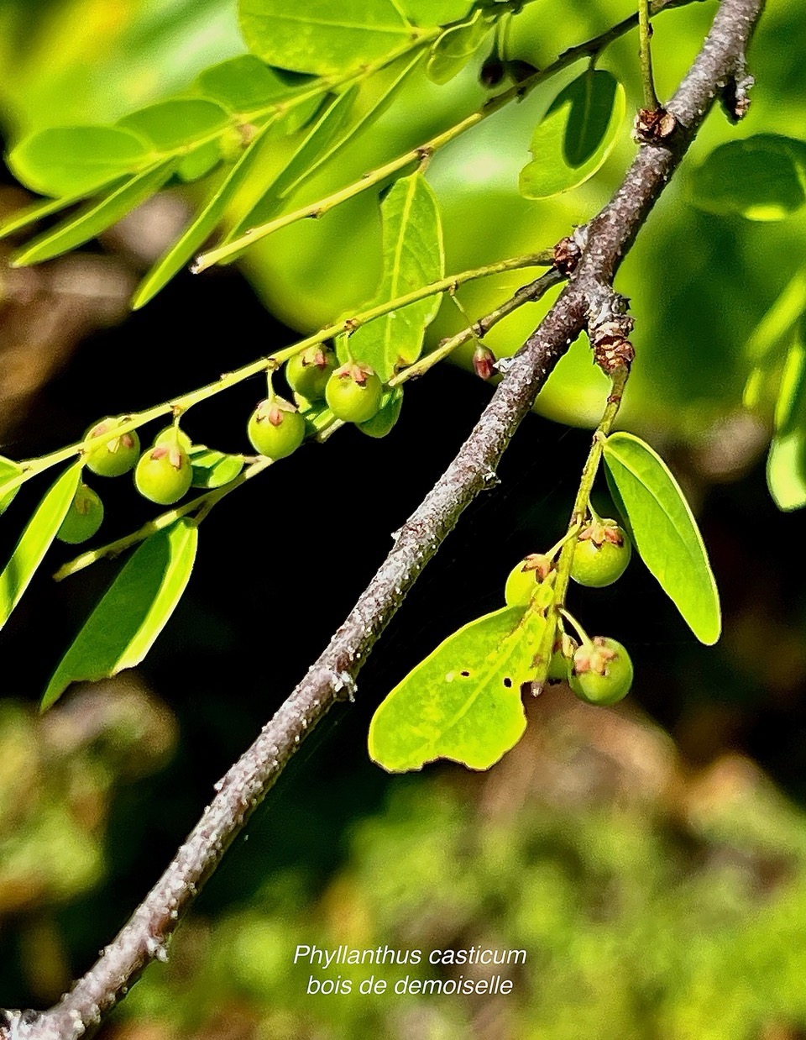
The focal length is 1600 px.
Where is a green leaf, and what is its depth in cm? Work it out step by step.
Pixel: (403, 279)
Opposite edges: (382, 380), (421, 175)
Size in pixels = sqrt((421 - 382)**2 + (380 - 175)**2) = 209 px
Real size ~ 1.9 cm
Depth = focal length * real size / size in pixels = 1600 * 1.9 / 209 = 14.5 cm
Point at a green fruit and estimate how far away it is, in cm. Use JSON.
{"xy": [601, 672], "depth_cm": 12.1}
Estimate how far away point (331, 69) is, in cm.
13.6
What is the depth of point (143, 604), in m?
0.130
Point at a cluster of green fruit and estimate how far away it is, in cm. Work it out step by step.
Pixel: (599, 651)
Opposite edges: (580, 530), (593, 703)
Size in pixels = sqrt((593 - 580)**2 + (703 - 530)**2) = 173 px
Real size ~ 1.3 cm
Depth = focal length * real size / size in pixels = 1600 * 1.3 / 173 = 12.0 cm
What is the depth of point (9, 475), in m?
0.127
